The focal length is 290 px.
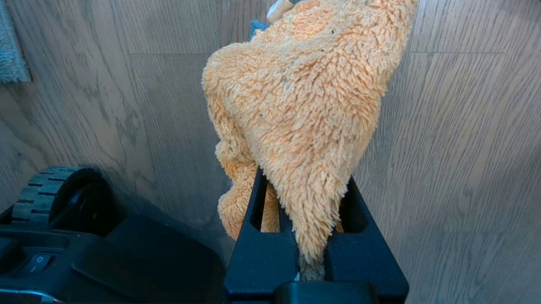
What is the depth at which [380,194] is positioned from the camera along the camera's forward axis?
49.0 centimetres

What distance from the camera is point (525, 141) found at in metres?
0.435

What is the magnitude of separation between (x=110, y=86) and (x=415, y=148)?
1.548 ft

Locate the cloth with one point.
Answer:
[301,92]

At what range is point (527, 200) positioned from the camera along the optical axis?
48.2 cm

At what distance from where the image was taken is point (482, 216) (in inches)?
19.73

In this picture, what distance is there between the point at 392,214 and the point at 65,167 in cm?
53.6

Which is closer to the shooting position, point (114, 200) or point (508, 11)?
point (508, 11)

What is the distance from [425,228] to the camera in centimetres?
52.0

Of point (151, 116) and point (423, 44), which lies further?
point (151, 116)

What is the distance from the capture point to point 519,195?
1.571 feet

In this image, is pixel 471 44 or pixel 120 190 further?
pixel 120 190

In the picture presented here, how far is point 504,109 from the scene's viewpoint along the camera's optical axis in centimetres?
41.4

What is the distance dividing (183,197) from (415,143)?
15.55 inches

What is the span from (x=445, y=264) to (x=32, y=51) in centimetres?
78.3

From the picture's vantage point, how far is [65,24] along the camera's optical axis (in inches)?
15.36

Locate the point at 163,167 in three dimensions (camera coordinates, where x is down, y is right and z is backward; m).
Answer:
(0.025, -0.180, -0.486)

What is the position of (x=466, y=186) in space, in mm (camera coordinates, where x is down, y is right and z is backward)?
(58, 329, -476)
